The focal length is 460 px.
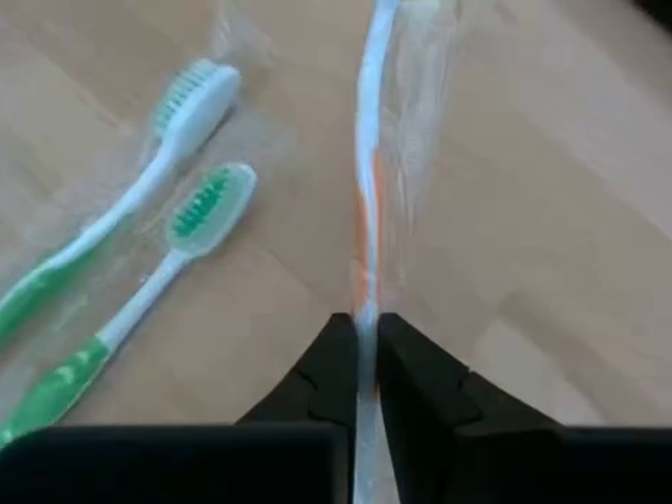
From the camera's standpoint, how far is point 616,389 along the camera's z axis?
0.486ft

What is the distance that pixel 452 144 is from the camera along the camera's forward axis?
15.3cm

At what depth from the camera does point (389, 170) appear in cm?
14.9

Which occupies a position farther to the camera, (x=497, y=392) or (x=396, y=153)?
(x=396, y=153)

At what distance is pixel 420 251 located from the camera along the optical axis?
5.77 inches

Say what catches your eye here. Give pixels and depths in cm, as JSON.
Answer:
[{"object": "wrapped white-and-orange toothbrush", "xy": [368, 167], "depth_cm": 14.8}]

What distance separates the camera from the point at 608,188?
0.16 m

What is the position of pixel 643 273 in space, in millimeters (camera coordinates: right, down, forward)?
(104, 7, 155)

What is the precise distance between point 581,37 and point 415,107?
6.9cm

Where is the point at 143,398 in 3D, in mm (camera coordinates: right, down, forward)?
(-57, 43, 131)

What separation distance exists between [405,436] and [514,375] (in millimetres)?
83

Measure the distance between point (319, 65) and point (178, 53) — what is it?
47 millimetres

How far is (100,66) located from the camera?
0.14m

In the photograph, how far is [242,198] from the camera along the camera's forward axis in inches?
5.39

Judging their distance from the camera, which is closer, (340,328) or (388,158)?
(340,328)

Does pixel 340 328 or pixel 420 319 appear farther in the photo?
pixel 420 319

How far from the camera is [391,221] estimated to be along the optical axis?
0.15 meters

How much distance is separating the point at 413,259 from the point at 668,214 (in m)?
0.09
